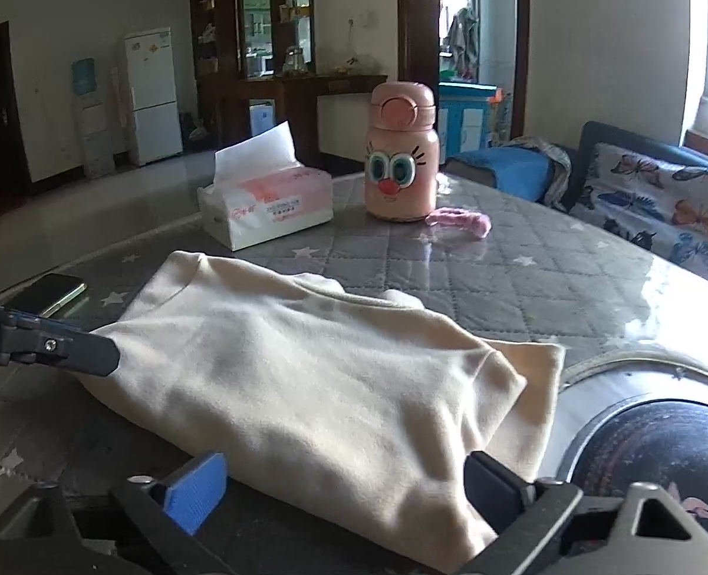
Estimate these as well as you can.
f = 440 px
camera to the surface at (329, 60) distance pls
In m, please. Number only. 2.78
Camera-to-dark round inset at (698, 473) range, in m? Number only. 0.18
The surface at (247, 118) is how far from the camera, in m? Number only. 3.95
